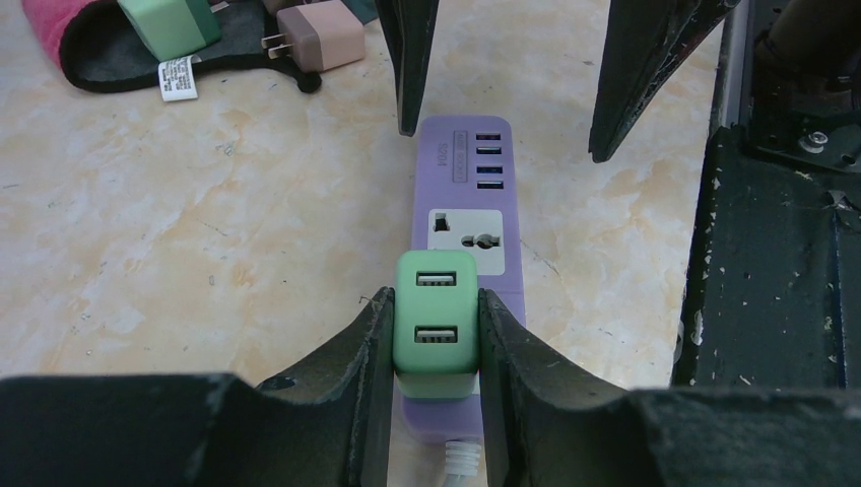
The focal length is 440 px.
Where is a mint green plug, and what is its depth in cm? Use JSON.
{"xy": [435, 352], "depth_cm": 12.4}
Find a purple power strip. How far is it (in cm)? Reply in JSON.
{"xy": [464, 166], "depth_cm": 21.7}
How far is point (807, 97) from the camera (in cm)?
27.7
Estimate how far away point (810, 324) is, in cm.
20.9
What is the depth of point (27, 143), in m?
0.26
